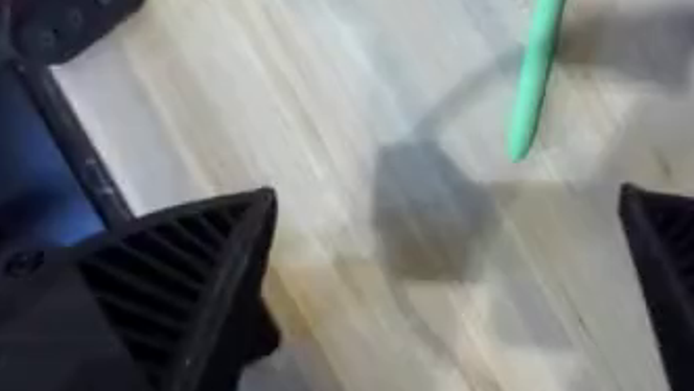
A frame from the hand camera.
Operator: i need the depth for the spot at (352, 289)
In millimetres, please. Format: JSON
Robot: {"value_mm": 363}
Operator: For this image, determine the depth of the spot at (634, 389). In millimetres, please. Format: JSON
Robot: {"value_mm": 322}
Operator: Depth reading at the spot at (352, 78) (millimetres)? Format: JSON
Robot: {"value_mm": 338}
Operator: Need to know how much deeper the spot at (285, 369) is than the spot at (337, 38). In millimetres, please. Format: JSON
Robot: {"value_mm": 52}
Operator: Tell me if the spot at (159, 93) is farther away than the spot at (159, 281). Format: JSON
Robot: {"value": true}
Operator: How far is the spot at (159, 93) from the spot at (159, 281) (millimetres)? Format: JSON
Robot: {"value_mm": 219}
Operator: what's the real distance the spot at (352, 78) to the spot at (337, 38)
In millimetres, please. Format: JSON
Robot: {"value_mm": 19}
